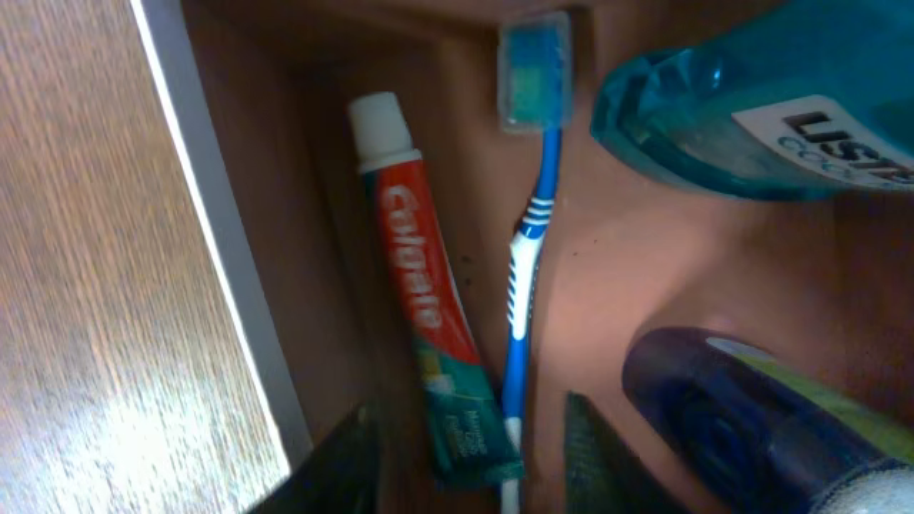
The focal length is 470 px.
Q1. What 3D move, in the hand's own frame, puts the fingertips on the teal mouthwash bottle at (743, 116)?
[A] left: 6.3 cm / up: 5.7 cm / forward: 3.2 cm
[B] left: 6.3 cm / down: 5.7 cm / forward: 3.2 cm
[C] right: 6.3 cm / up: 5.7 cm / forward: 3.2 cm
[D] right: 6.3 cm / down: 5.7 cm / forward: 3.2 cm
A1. [C]

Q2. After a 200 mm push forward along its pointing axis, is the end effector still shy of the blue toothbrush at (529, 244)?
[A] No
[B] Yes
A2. [A]

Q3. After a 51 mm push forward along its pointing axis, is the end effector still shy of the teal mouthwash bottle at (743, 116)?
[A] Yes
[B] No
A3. [B]

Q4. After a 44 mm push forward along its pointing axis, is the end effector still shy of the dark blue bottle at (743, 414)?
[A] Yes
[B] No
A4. [B]

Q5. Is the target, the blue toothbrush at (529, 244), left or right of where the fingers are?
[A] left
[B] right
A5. [B]

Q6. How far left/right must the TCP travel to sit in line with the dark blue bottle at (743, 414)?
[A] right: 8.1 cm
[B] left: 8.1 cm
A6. [A]

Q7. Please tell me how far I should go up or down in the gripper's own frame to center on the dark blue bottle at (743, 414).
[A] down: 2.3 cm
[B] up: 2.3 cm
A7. [A]

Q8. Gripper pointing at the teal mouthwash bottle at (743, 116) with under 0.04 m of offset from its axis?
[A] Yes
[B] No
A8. [B]

